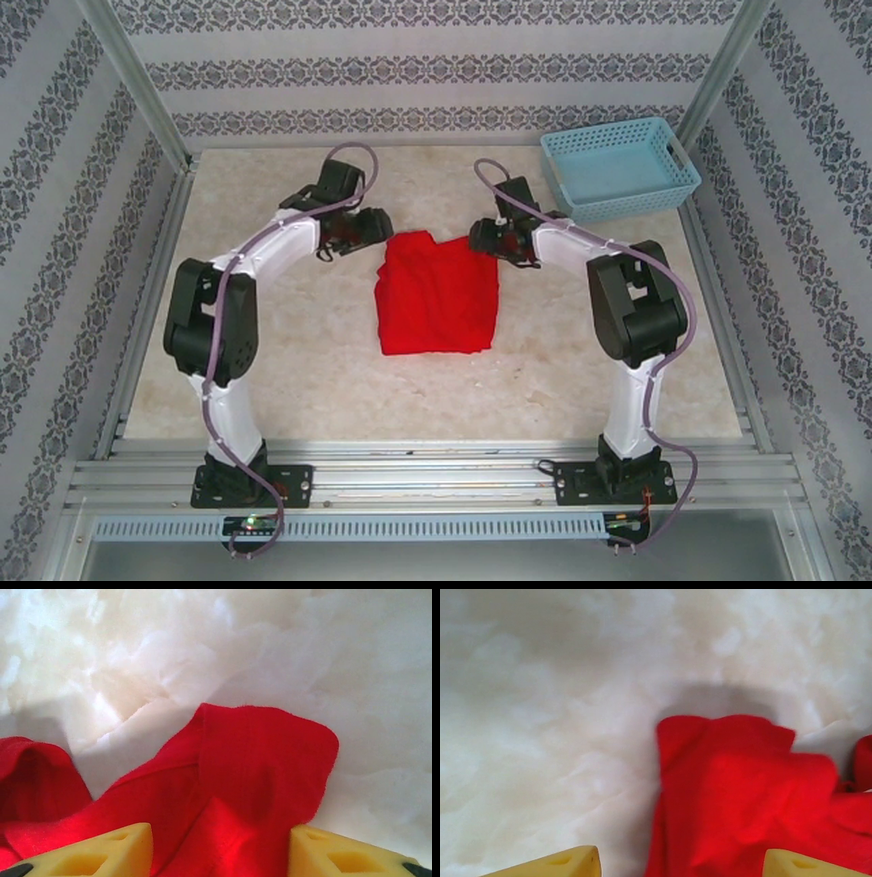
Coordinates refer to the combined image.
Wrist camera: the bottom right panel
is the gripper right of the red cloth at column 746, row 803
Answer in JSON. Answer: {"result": false}
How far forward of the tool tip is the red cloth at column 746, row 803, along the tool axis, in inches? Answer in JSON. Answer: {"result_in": 2.3}
